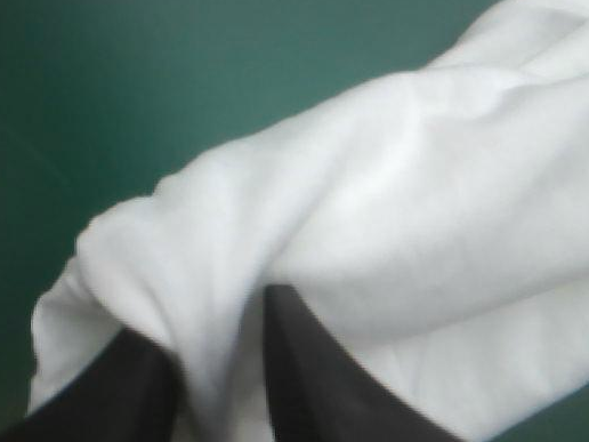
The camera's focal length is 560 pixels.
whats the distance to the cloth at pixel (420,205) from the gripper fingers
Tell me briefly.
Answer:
My estimate: 6.4 cm.
